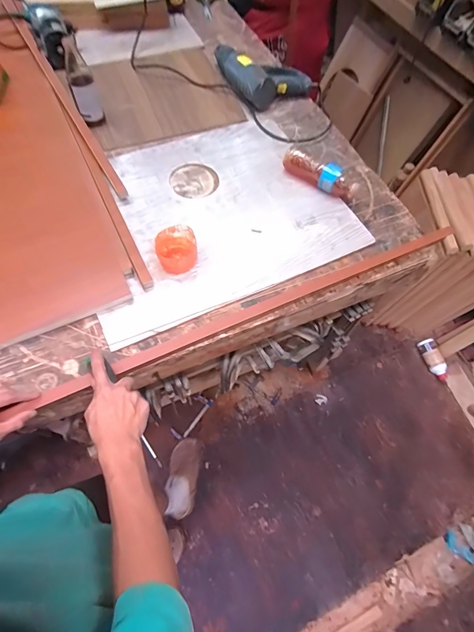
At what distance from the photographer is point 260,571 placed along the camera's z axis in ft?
3.722

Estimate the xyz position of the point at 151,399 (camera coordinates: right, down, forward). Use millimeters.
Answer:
(-202, 202, 798)

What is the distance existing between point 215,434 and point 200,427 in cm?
6.7

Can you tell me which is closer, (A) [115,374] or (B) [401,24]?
(A) [115,374]

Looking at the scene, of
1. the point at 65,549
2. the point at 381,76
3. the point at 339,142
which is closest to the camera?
the point at 65,549

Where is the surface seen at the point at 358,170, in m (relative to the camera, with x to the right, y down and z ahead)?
(0.299, -0.352, 0.870)

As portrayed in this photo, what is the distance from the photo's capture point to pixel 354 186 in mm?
782

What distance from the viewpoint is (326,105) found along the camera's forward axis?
2.090 m

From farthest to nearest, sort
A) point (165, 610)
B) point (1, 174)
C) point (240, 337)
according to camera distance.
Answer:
point (1, 174) > point (240, 337) > point (165, 610)

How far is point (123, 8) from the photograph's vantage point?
1.050 meters

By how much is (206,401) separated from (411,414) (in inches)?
35.36

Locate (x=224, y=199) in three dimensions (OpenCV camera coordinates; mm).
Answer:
(-29, -261, 802)

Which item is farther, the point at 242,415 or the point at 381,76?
the point at 381,76

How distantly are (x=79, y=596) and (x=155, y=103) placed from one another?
105.1 centimetres

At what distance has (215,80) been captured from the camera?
101.8 cm

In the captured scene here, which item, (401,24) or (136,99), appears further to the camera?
(401,24)

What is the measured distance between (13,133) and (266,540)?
4.681 feet

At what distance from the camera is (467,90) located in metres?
1.517

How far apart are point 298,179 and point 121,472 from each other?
2.360 feet

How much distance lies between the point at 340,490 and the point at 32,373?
1.149 metres

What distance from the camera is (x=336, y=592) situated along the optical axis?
110.8 cm

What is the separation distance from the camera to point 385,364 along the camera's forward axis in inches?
61.25

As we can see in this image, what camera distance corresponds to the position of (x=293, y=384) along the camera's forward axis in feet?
4.752
